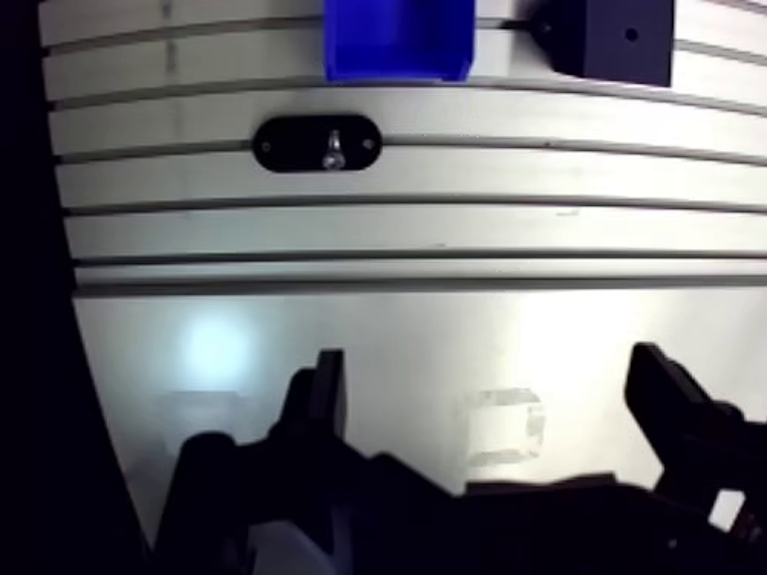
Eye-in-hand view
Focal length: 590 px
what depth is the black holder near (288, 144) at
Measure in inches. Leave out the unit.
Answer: 18.0
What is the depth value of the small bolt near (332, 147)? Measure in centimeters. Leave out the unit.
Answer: 43.4
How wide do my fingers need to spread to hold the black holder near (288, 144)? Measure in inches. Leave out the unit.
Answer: 1.8
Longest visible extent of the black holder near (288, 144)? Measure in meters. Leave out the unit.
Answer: 0.105
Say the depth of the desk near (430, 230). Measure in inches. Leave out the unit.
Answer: 19.9
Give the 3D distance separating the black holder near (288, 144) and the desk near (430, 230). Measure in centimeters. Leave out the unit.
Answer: 14.2
